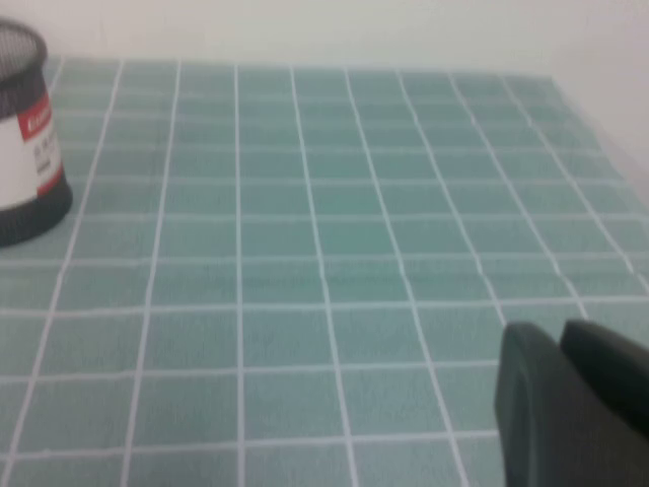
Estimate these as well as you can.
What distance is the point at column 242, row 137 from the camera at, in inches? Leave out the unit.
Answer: 21.1
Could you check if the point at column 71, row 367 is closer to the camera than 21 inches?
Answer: Yes.
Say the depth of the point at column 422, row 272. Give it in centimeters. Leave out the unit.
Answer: 42.7
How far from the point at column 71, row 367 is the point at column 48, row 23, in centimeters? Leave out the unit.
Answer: 40.0
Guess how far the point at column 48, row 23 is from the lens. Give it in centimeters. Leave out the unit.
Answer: 59.0
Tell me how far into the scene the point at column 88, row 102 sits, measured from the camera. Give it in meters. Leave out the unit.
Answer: 0.550
